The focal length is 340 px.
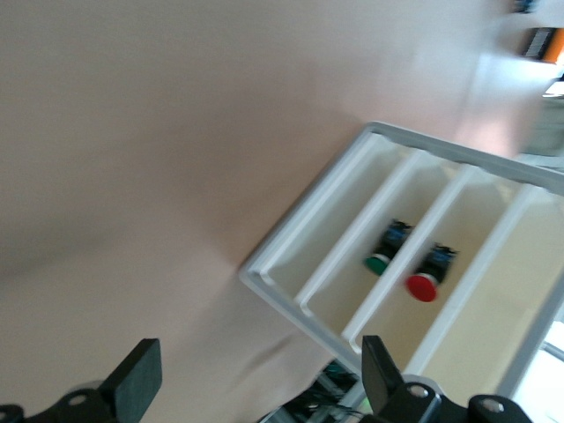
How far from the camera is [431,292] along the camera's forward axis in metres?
0.398

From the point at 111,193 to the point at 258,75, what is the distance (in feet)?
0.550

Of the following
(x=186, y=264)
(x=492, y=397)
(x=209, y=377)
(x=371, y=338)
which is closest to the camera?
(x=492, y=397)

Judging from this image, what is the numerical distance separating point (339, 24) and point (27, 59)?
11.48 inches

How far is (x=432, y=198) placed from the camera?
0.466m

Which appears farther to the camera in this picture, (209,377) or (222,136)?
(209,377)

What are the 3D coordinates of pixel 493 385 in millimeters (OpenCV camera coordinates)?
(193, 158, 314)

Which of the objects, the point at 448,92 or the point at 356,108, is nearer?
the point at 356,108

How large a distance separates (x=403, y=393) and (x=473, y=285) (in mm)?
260

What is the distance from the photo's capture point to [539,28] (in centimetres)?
87.0

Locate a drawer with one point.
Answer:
(458, 247)

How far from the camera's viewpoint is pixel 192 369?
44.5 centimetres

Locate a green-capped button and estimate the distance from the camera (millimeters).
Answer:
(383, 252), 448 millimeters

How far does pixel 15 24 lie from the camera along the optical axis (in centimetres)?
18.9

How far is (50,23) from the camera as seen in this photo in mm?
198

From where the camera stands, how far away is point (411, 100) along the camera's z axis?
549 mm

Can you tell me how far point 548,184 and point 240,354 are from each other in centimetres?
45.0

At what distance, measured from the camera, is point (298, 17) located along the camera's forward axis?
12.68 inches

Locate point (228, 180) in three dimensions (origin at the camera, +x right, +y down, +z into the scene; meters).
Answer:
(-0.057, -0.036, 0.349)

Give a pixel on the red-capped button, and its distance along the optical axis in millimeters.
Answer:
(427,276), 403 millimeters
